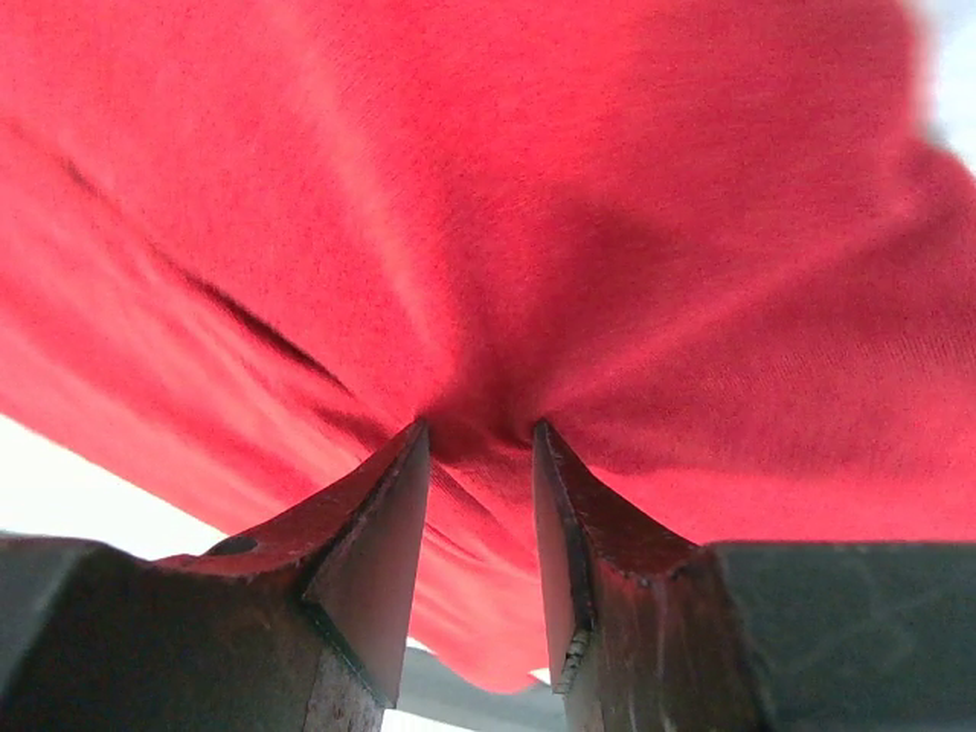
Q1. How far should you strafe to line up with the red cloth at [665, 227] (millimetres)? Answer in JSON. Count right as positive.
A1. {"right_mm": 34}

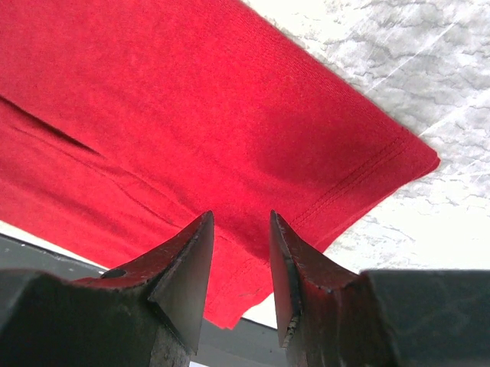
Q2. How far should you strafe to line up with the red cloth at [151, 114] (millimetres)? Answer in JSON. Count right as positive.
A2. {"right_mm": -52}

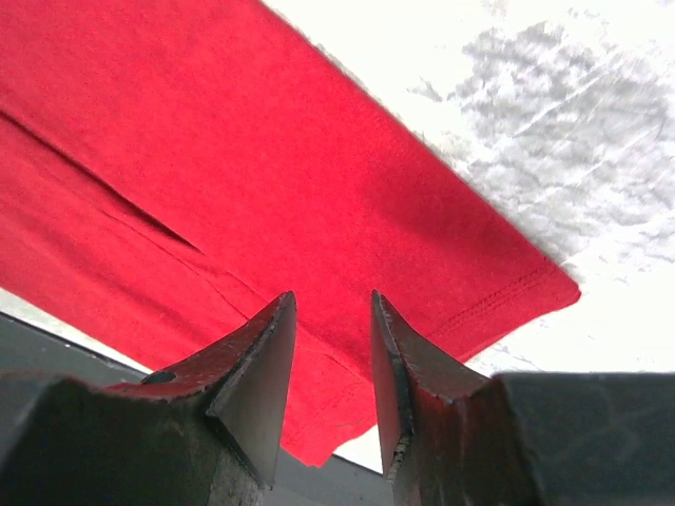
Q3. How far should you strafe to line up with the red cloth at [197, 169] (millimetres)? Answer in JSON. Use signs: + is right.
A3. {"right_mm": -68}

